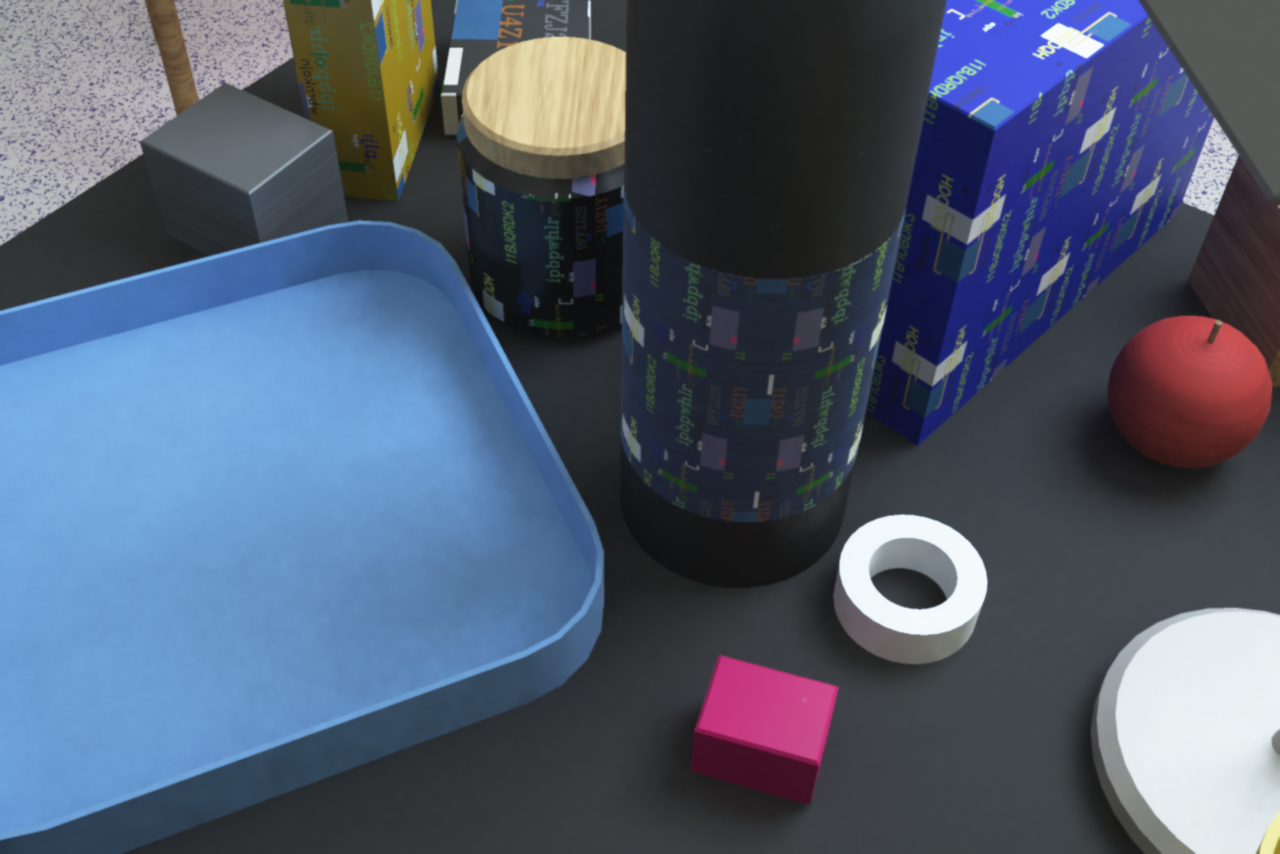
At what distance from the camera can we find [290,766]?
47.2cm

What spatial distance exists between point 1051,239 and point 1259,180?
345mm

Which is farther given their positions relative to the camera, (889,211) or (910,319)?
(910,319)

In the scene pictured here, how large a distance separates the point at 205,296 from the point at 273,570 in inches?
5.80

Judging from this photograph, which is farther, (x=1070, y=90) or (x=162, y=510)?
(x=162, y=510)

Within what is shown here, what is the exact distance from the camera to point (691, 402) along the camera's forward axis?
47.1 centimetres

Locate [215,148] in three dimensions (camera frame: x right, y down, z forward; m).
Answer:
(-0.181, -0.119, 0.621)

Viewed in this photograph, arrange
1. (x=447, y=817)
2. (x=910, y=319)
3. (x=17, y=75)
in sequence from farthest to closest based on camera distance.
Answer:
(x=17, y=75) → (x=910, y=319) → (x=447, y=817)

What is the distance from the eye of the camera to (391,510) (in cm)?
55.7

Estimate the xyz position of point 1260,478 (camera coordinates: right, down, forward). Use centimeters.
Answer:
(24.7, 2.1, 57.9)

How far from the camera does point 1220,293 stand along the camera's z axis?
24.86 inches

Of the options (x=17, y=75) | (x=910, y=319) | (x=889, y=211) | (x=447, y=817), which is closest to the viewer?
(x=889, y=211)

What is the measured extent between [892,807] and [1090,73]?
0.854ft

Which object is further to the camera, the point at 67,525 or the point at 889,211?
the point at 67,525

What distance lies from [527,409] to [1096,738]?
0.775 feet

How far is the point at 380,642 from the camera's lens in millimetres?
517

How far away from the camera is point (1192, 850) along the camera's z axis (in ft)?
1.49

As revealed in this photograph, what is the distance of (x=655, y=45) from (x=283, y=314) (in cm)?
29.3

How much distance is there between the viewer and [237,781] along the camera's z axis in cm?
46.5

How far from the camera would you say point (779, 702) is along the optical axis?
475mm

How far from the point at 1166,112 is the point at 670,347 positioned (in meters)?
0.26

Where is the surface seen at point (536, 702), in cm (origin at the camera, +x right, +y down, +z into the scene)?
(-3.6, 9.6, 50.6)

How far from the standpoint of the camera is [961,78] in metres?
0.49
